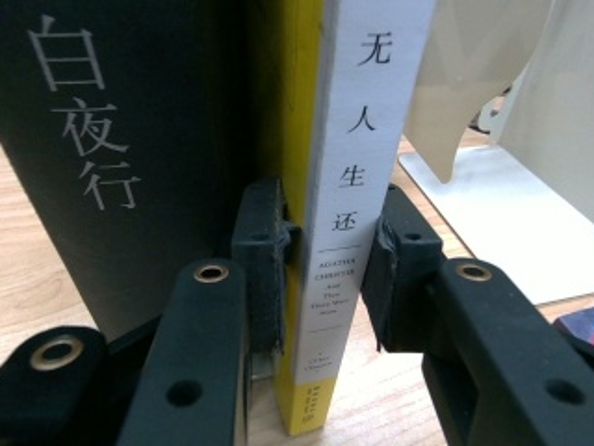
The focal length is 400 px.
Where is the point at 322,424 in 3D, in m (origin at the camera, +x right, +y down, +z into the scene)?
(0.009, 0.072, 0.144)

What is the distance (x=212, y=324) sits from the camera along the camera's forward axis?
6.0 centimetres

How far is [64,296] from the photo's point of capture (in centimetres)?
18.3

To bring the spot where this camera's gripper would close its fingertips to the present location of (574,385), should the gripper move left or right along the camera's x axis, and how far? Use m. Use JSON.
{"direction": "right", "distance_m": 0.025}

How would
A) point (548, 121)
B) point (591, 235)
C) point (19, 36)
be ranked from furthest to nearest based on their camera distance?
point (548, 121), point (591, 235), point (19, 36)

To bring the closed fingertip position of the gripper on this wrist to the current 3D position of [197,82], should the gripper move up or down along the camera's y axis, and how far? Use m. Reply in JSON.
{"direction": "up", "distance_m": 0.030}

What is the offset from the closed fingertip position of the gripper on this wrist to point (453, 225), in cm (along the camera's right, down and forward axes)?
(8.0, -0.5, 11.7)

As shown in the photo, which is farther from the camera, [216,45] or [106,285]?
[106,285]

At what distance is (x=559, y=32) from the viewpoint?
9.40 inches

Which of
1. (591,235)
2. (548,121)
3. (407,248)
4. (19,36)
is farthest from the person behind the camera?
(548,121)

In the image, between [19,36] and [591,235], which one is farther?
[591,235]

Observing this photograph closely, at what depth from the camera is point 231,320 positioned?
6.1 centimetres

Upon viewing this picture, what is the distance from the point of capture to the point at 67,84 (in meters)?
0.06

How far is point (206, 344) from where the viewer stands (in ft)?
0.19

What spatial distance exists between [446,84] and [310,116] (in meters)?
0.18

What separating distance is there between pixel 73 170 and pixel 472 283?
73 millimetres

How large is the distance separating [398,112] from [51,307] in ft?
0.58

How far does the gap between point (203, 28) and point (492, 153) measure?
0.28 metres

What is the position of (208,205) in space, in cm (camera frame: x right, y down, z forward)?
(-1.7, -0.3, 7.6)

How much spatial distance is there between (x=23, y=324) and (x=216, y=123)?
0.15 m

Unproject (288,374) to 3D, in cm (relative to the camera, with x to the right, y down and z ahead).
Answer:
(-0.3, 4.4, 11.8)

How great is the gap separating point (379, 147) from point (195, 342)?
0.145 feet

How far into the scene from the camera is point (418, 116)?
24.8 cm

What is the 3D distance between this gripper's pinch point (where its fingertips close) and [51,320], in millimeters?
136

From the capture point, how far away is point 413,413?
0.494 feet

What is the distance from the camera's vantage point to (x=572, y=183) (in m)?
0.24

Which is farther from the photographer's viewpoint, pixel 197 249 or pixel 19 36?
pixel 197 249
